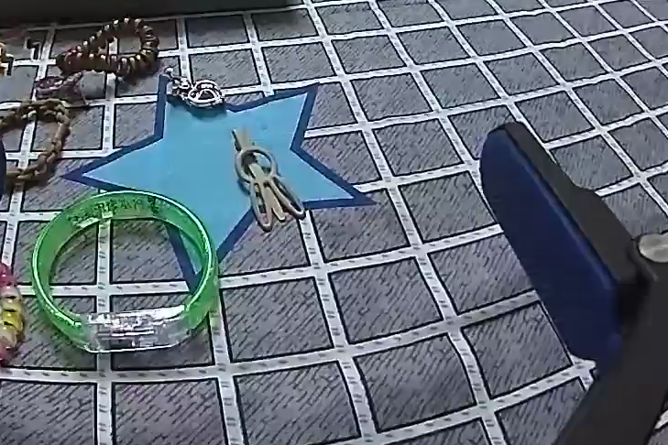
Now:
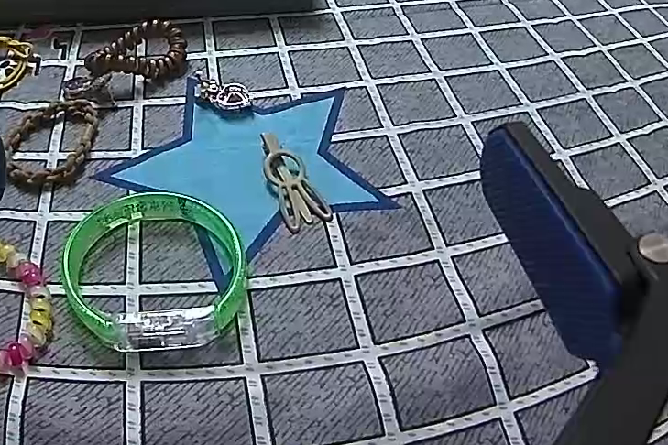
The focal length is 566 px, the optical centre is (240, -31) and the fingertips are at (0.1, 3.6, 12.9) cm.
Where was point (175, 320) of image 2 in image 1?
[145, 320]
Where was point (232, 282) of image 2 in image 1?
[203, 281]
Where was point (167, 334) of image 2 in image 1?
[137, 335]
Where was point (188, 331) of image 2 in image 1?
[159, 332]
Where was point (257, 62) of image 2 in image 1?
[230, 59]
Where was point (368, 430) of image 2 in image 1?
[344, 431]
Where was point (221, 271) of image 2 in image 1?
[192, 270]
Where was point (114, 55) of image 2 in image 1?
[85, 53]
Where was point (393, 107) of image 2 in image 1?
[368, 102]
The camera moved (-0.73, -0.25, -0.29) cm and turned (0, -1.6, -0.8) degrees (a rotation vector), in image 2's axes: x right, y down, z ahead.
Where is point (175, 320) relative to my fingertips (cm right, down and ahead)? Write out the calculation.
Match in image 1: (145, 320)
Lens distortion: too large to triangulate
Depth ≈ 17.3 cm
Right of the camera ≈ -2.3 cm
Down from the camera ≈ 12.5 cm
Offset = (right, down, depth) - fingertips = (-2.3, 12.5, 17.3) - (0.1, 3.6, 12.9) = (-2.4, 8.9, 4.4) cm
Would the fingertips close on that exact spot? no
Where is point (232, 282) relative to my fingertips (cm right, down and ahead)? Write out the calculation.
Match in image 1: (203, 281)
Lens distortion: too large to triangulate
Depth ≈ 18.6 cm
Right of the camera ≈ -0.3 cm
Down from the camera ≈ 11.6 cm
Offset = (right, down, depth) - fingertips = (-0.3, 11.6, 18.6) - (0.1, 3.6, 12.9) = (-0.4, 8.0, 5.7) cm
Would the fingertips close on that exact spot? no
